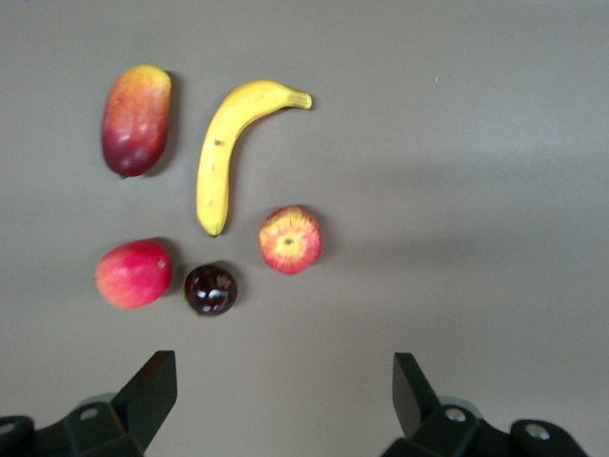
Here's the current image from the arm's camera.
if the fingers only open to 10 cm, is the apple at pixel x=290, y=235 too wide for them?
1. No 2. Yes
1
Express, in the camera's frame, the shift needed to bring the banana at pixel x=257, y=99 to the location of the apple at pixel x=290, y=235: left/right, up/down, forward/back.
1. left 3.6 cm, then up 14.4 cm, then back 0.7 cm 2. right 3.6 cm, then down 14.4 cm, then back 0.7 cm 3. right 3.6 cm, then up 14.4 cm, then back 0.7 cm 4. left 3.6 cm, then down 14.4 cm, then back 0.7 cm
2
